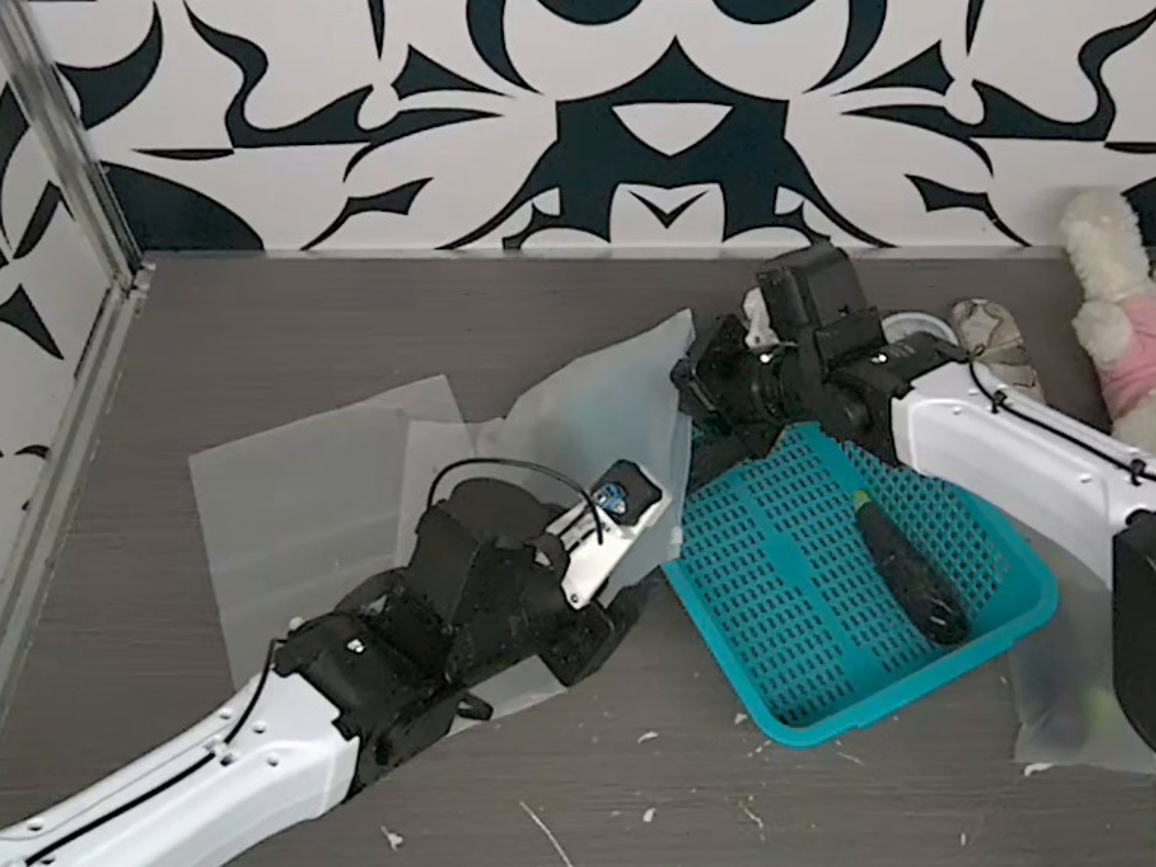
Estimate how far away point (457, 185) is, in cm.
118.9
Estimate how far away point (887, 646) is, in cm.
94.2
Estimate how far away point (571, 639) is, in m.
0.718
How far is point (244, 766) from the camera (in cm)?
51.9
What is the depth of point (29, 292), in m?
1.084
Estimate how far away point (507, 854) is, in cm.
84.6
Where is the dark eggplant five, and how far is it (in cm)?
(929, 596), 93.1 cm
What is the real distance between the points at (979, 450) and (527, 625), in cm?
28.0
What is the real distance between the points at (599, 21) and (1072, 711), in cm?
71.3
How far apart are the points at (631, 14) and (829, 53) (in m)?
0.192
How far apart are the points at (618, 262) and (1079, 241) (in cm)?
47.2
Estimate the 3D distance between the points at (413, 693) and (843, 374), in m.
0.320
